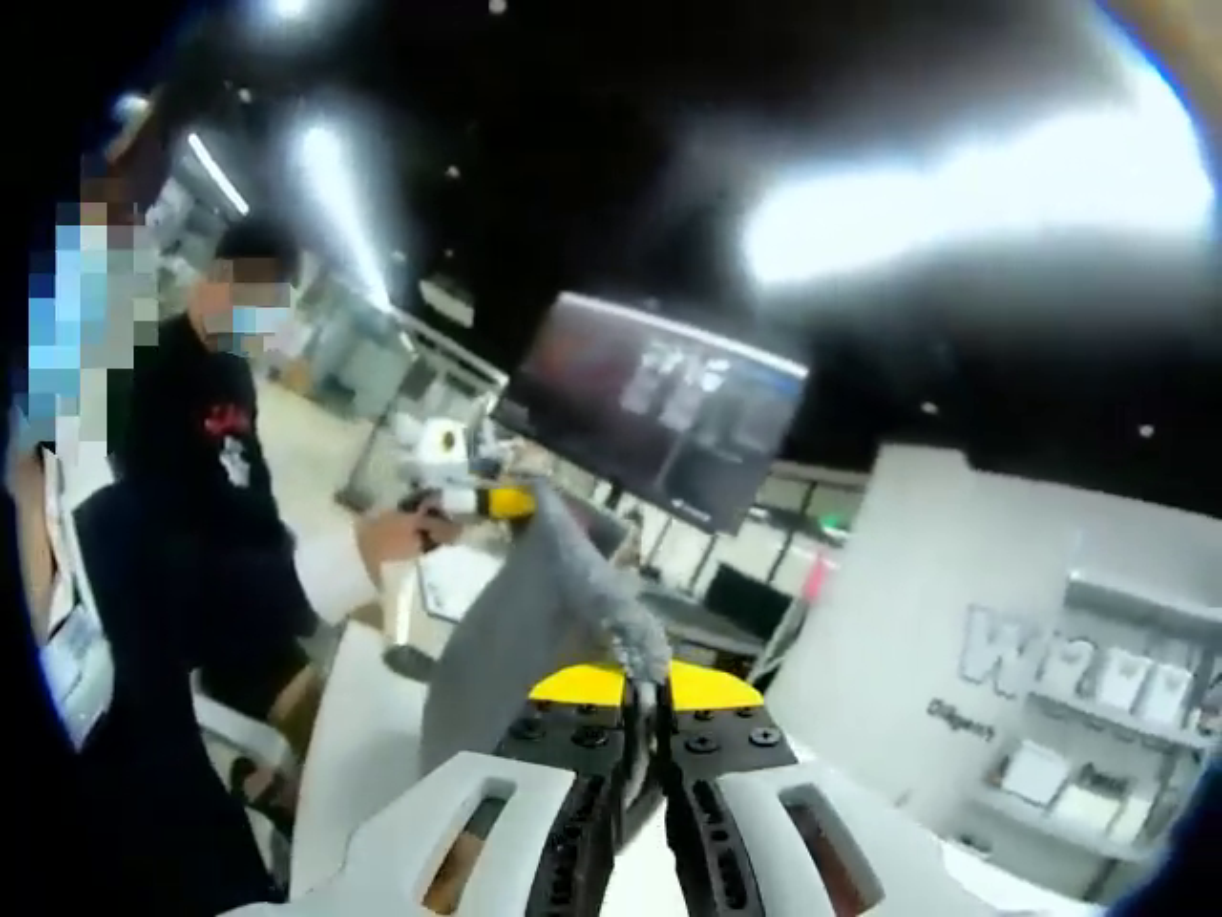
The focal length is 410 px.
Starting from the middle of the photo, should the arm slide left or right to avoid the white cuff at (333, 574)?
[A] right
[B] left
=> A
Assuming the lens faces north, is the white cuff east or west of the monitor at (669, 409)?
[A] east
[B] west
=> B
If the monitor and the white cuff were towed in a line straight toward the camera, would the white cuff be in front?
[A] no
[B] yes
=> B
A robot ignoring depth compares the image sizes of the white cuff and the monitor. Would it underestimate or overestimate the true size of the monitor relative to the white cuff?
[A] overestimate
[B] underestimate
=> B
